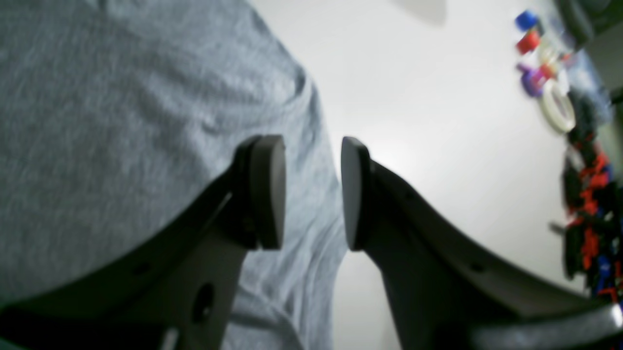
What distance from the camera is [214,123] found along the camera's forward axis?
8.78 inches

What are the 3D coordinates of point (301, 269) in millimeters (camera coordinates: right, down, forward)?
(-10, 80, 228)

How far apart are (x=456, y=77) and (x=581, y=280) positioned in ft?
1.355

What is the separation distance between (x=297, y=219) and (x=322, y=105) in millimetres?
128

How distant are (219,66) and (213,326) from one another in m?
0.221

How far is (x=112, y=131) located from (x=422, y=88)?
1.252ft

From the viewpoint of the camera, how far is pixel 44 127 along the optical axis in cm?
16.7

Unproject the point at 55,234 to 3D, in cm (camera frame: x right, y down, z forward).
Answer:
(-15.3, 3.5, 15.6)

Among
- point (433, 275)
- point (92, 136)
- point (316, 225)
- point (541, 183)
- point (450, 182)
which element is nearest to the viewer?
point (433, 275)

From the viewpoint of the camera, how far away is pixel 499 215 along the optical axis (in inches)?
16.14

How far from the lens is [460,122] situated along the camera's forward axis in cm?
42.4

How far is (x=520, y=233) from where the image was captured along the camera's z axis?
42.5 cm

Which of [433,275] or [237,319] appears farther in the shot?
[237,319]

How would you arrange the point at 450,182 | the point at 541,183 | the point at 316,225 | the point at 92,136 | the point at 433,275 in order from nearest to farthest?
the point at 433,275 → the point at 92,136 → the point at 316,225 → the point at 450,182 → the point at 541,183

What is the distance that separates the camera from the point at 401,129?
346mm

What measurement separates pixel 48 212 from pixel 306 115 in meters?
0.208

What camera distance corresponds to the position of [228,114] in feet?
0.758

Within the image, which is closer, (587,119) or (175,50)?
(175,50)

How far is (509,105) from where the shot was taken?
544 mm

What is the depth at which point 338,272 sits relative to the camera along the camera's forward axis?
0.246 m

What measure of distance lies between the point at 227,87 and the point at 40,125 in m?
0.128

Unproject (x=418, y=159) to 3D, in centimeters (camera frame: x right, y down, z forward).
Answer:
(13.7, -2.1, 34.7)

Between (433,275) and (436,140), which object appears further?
(436,140)
